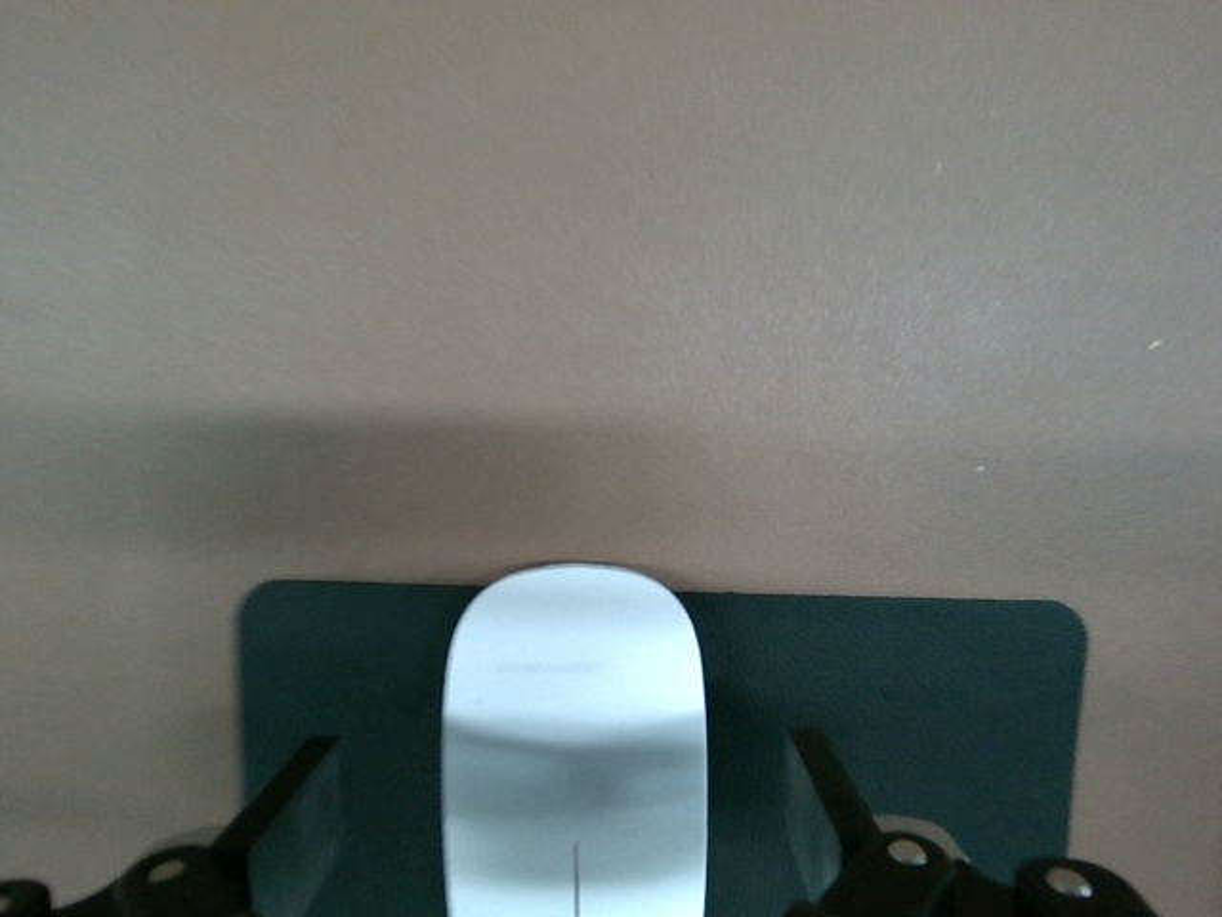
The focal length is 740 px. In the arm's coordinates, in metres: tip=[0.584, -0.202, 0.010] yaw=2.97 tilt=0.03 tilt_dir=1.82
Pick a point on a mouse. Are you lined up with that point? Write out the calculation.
Mouse: pixel (573, 736)
Where the gripper would land: (570, 746)
Gap right in the image ≈ 0.000 m
Gap up in the image ≈ 0.003 m
Image right, in the arm's axes = (cos(yaw), sin(yaw)) = (cos(2.97), sin(2.97)) = (-0.985, 0.171)
Image up, in the arm's axes = (-sin(yaw), cos(yaw)) = (-0.171, -0.985)
Move = gap right × image right + gap up × image up = 0.000 × (-0.985, 0.171) + 0.003 × (-0.171, -0.985) = (-0.001, -0.003) m
New position = tip + move = (0.584, -0.202) + (-0.001, -0.003) = (0.583, -0.205) m
Distance to move = √((-0.001)² + (-0.003)²) = 0.003 m
Lined up (within 0.02 m)? 0.003 < 0.02, so yes
